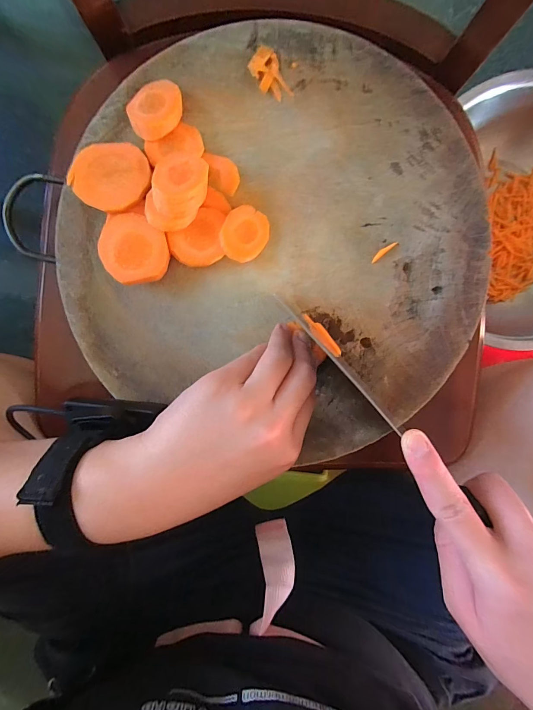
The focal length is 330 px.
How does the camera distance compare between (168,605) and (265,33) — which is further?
(168,605)

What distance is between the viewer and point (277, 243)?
27.0cm

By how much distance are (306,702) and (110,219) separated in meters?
0.361

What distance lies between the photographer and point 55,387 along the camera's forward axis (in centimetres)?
32.9

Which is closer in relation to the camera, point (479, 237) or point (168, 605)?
point (479, 237)

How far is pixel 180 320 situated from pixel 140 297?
0.037m

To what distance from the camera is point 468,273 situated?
0.272m

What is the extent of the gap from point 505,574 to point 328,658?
0.185m

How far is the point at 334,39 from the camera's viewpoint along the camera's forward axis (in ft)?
0.839

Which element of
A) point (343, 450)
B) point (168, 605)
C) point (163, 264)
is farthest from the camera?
point (168, 605)

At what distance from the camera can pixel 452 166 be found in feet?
0.862

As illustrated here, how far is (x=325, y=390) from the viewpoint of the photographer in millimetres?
279

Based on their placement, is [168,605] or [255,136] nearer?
[255,136]

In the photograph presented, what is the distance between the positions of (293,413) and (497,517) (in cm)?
13.7

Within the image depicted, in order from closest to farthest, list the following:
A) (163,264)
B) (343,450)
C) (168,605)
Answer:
(163,264)
(343,450)
(168,605)

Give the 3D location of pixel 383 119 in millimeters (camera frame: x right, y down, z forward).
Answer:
(91, -183, 260)

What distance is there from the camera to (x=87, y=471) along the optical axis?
18.3cm

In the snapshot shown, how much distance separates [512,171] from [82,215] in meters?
0.628

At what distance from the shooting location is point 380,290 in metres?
0.272

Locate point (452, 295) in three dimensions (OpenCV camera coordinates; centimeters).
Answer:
(15.0, -4.9, 27.1)

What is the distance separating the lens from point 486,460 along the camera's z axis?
33.0 cm

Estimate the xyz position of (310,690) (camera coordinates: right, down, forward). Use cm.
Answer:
(3.3, 25.0, 24.9)

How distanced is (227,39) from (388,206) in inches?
6.97
